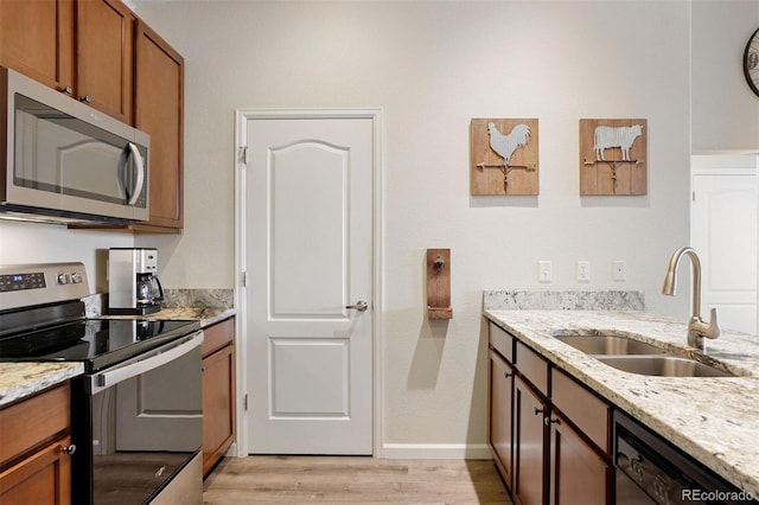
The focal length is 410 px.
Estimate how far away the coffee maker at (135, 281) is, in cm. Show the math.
Edges: (135, 247), (135, 315)
True size: about 36.3 cm
Size in the image = 315 - 247 = 68 px
Depth = focal length * true size / size in the image = 410 * 36.3 / 68 = 218.9 cm
